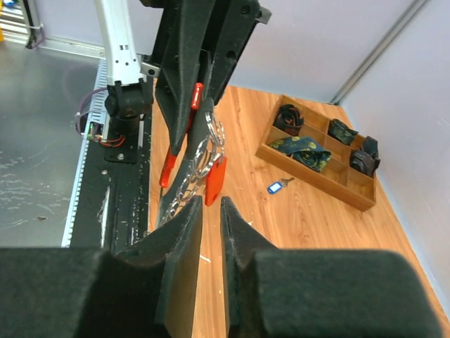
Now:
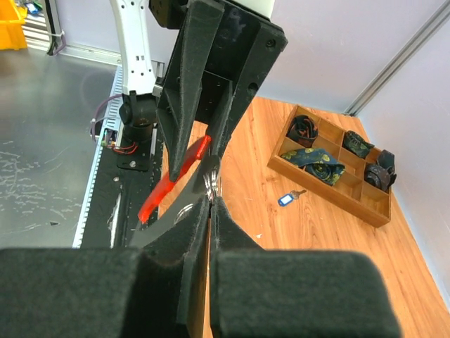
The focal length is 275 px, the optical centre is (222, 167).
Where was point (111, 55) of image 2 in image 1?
[93, 48]
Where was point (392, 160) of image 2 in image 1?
[376, 146]
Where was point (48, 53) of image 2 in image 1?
[26, 47]
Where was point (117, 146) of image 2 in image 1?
[103, 139]
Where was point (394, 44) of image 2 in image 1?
[374, 33]
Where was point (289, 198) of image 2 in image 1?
[278, 186]
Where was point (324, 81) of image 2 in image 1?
[308, 71]
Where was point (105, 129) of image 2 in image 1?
[91, 123]
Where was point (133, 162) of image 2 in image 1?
[121, 154]
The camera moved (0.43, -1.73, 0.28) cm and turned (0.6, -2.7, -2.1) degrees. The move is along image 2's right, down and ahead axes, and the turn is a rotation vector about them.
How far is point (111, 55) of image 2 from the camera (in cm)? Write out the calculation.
Same point in image 1: (93, 48)
Lens distortion: small
Without the rotation = (93, 48) rotated by (-0.6, 2.7, 2.1) degrees = (113, 49)
Shift in y = 49 - 55 = -6 px, too small to triangulate
Estimated depth ≈ 79.5 cm
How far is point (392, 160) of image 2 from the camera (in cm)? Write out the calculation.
Same point in image 1: (376, 146)
Lens distortion: small
Without the rotation = (376, 146) rotated by (-0.6, 2.7, 2.1) degrees = (394, 154)
Shift in y = 154 - 160 = -6 px, too small to triangulate
Estimated depth ≈ 79.5 cm
